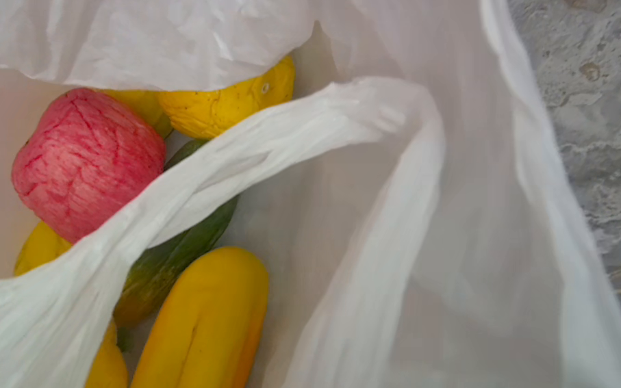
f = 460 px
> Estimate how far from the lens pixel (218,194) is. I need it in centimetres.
11.1 centimetres
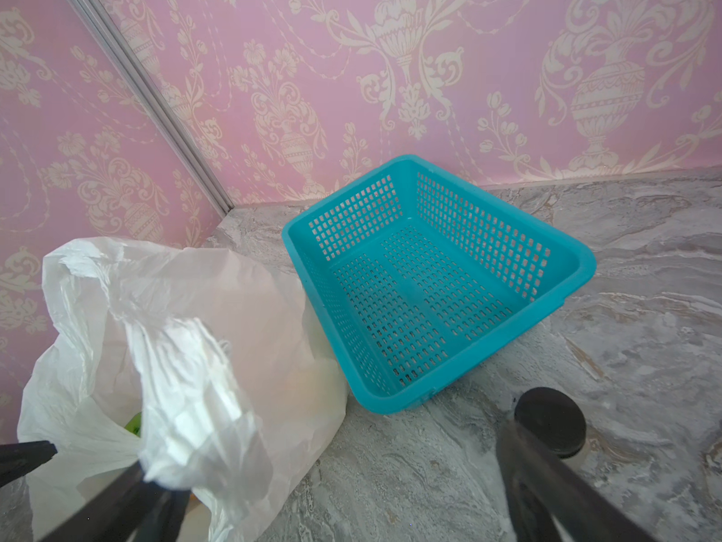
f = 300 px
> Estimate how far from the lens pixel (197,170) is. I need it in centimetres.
80.8 centimetres
